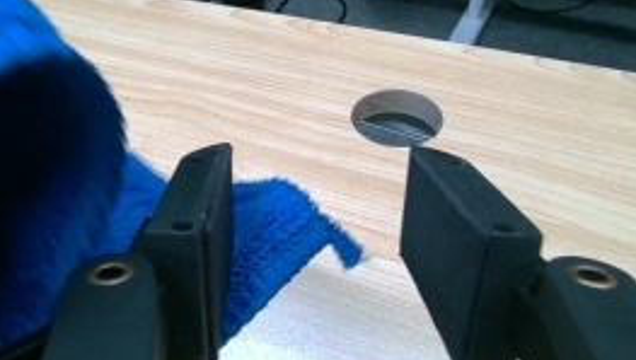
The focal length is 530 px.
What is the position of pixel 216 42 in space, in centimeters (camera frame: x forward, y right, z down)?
(35.9, -7.1, -9.6)

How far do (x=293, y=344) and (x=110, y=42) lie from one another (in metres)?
0.267

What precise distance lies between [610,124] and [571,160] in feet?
0.128

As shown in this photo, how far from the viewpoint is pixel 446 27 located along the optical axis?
1.550 metres

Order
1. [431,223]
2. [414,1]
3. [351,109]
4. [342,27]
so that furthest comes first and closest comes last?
[414,1], [342,27], [351,109], [431,223]

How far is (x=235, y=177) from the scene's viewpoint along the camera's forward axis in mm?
267

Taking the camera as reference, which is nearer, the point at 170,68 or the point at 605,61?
the point at 170,68

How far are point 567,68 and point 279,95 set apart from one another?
17.2 centimetres

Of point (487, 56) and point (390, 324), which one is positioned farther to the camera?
point (487, 56)

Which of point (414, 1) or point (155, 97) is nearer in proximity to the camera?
point (155, 97)

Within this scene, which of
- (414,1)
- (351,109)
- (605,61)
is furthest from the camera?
(414,1)

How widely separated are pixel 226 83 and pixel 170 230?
262mm

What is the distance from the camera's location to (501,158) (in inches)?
10.71

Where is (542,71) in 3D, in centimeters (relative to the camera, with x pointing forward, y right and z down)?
(32.3, 13.3, -6.5)

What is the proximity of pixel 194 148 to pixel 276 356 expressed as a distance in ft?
0.421

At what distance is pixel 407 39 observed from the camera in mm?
352

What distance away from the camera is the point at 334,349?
20.2cm

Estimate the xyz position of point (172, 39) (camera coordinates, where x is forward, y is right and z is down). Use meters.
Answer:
(0.363, -0.103, -0.099)

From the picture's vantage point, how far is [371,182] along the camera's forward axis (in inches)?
10.35

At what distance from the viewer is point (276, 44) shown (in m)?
0.353

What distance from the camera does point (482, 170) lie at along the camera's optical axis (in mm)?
267

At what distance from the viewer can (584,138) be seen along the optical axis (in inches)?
11.06

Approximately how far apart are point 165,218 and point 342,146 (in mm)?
209
